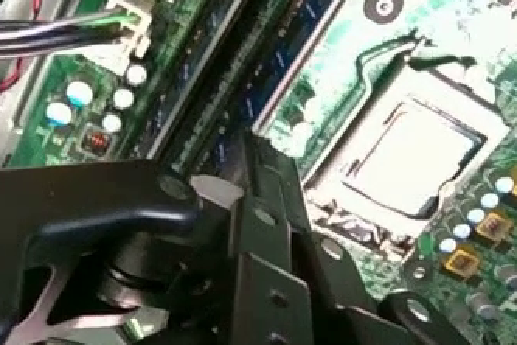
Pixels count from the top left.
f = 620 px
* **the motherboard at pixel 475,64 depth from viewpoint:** 19.3 cm.
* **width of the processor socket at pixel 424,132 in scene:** 5.4 cm.
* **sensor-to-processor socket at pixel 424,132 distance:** 20.1 cm.
